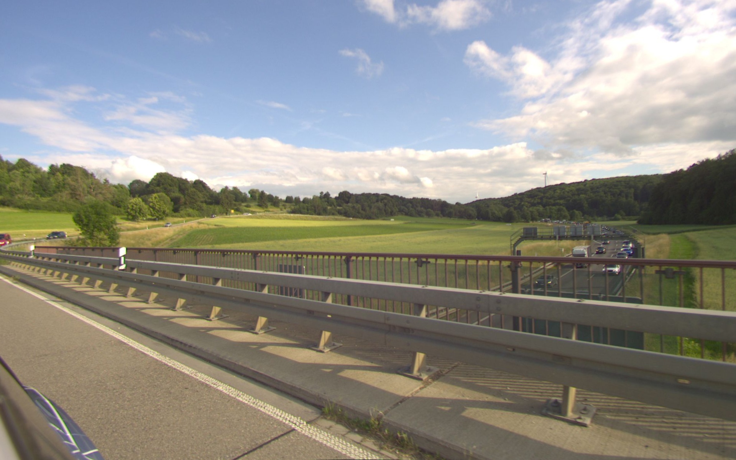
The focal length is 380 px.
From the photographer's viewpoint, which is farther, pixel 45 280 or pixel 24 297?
pixel 45 280

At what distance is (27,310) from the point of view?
8.13 m

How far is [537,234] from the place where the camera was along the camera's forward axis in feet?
164

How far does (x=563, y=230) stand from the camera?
48.1 meters

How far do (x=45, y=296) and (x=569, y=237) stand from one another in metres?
49.8

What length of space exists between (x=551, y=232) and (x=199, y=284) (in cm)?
4884

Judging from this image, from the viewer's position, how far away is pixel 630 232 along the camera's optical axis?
42.9m

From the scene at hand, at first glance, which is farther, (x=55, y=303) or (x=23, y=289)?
(x=23, y=289)

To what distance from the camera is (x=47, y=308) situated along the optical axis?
8352 mm

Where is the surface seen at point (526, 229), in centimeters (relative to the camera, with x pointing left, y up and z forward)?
(-2179, -6, 5072)

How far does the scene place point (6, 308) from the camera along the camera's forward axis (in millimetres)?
8485

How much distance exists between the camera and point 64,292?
1035 cm

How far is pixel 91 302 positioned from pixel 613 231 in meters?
49.7

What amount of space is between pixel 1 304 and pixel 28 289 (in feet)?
12.2

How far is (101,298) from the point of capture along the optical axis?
8.83 m

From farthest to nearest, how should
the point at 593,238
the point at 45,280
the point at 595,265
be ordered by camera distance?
the point at 593,238, the point at 45,280, the point at 595,265

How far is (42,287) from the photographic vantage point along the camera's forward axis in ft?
38.5

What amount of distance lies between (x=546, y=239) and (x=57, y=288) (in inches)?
1940

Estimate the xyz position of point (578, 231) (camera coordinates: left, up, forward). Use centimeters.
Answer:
(-2661, -33, 4707)

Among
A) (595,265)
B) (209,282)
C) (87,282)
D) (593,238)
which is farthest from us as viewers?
(593,238)

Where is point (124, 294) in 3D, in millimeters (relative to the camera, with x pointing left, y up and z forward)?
(5521, -1487, 8881)

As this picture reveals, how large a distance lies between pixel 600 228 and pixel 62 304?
50722 mm

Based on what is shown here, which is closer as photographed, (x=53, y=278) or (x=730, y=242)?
(x=53, y=278)
